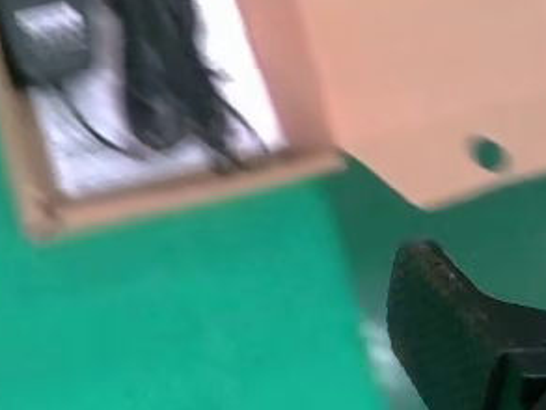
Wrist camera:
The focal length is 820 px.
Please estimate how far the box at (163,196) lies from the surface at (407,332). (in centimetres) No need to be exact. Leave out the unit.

29

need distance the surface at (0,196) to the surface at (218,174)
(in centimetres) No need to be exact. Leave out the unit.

12

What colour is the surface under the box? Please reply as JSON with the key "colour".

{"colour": "green"}

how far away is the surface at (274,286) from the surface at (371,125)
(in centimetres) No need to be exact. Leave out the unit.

11

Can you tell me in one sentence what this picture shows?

A blurry view of an open cardboard box holding black cabled items on something white, resting on a green surface, with a dark gripper finger at the lower right.

